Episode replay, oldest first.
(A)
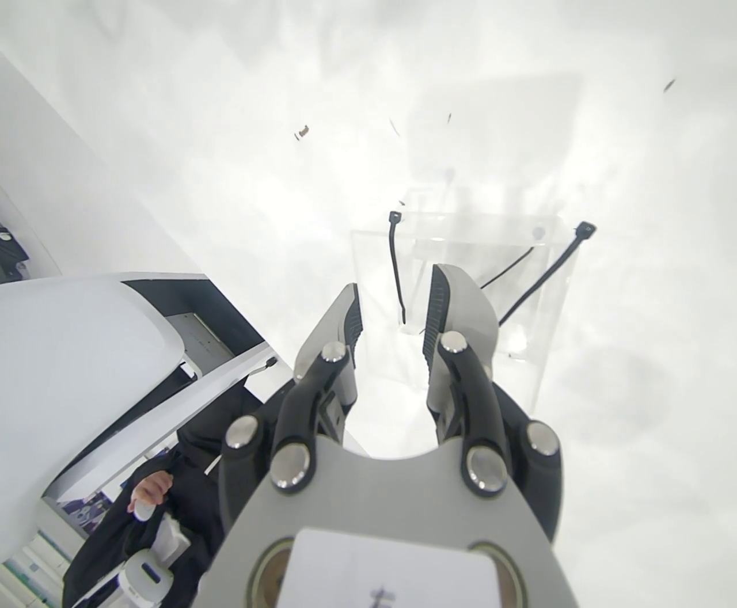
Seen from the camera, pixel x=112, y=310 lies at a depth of 11.2 inches.
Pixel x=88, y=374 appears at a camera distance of 9.9 inches.
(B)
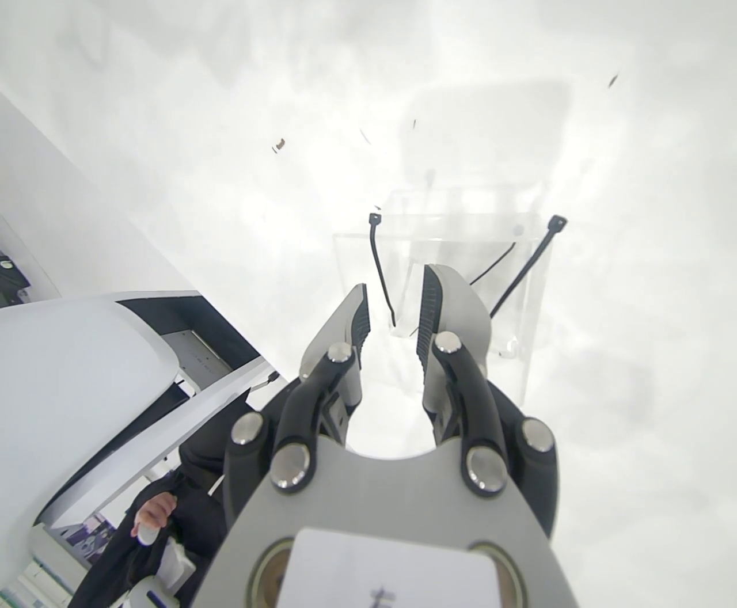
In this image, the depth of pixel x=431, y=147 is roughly 5.0 inches.
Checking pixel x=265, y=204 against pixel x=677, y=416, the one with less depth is pixel x=677, y=416.
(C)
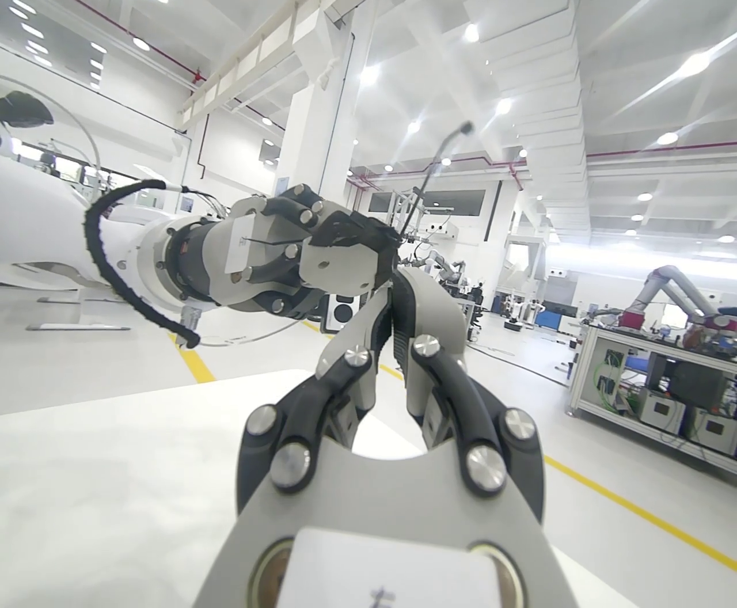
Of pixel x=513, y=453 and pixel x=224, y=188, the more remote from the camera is pixel x=224, y=188.
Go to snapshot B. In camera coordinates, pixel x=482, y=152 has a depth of 4.7 inches.
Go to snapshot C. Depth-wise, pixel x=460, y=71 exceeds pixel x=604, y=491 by 102.4 inches.
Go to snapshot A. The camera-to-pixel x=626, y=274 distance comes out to 4.6 inches.
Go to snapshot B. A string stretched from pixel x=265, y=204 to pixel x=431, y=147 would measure 5.0 inches.
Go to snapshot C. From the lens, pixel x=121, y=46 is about 199.4 inches away.
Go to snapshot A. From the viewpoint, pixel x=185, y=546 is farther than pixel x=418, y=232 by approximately 27.4 inches.
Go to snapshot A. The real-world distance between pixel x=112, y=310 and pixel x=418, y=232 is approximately 14.1 inches.
